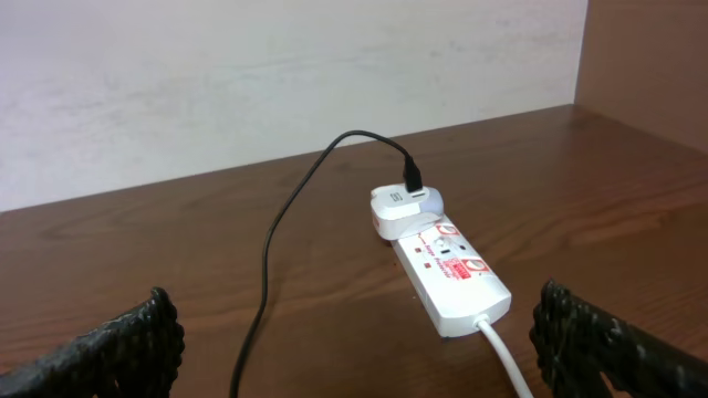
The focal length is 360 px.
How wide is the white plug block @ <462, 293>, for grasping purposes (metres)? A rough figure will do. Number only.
0.06
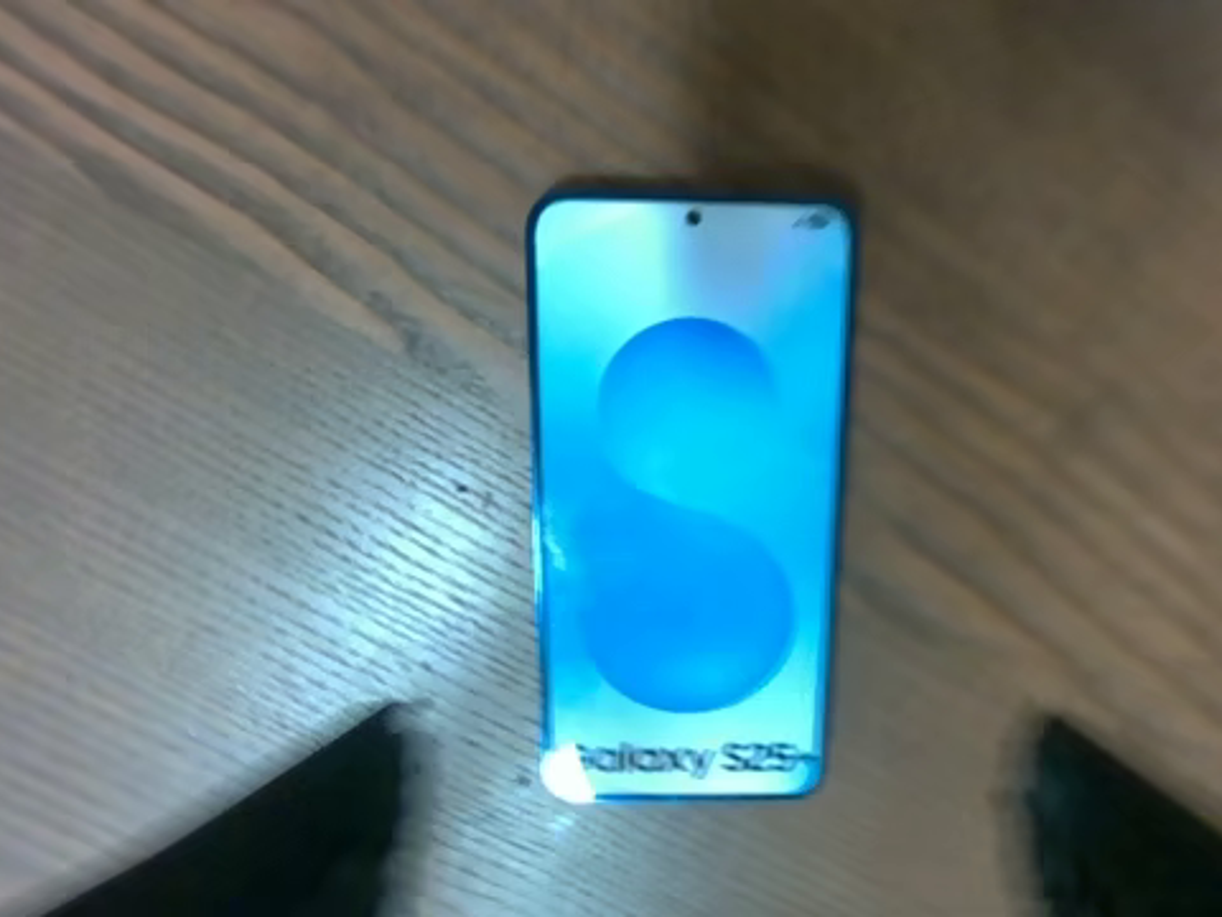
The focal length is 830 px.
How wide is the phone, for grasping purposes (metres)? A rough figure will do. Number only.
0.07
